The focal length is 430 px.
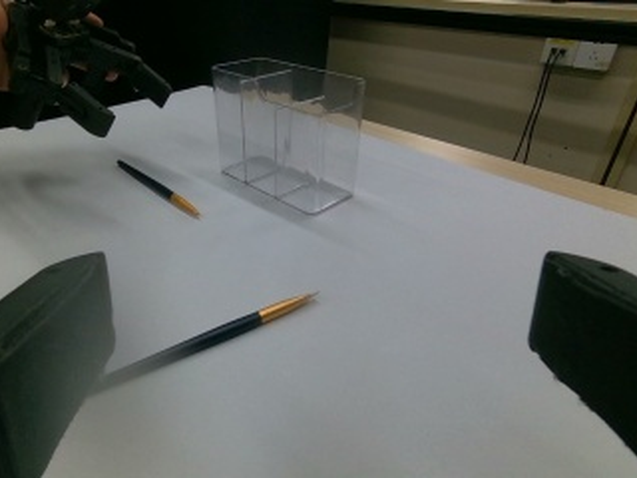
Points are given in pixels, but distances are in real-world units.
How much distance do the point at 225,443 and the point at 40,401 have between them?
0.14 meters

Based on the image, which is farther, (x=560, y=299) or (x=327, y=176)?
(x=327, y=176)

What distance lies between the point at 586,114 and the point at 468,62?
0.39 meters

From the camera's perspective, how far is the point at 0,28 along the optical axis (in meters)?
0.31

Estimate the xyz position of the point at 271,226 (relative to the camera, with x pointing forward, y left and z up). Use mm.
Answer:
(339, 37, 10)

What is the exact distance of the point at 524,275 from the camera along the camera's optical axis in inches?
11.68

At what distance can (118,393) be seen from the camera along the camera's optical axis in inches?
7.93

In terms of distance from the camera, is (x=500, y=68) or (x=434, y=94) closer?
(x=500, y=68)

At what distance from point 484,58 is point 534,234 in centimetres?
128.7

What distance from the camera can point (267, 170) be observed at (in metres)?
0.37

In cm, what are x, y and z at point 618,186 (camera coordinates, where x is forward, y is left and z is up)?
(136.8, -88.9, 15.8)

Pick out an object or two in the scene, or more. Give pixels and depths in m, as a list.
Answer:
- dark pencil (208, 337): 0.230 m

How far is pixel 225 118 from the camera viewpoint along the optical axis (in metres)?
0.38

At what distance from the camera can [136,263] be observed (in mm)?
289

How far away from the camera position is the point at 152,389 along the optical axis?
0.670 ft

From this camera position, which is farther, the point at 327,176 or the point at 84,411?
the point at 327,176

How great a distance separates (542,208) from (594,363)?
33.1cm

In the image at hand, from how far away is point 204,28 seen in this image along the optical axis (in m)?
1.21
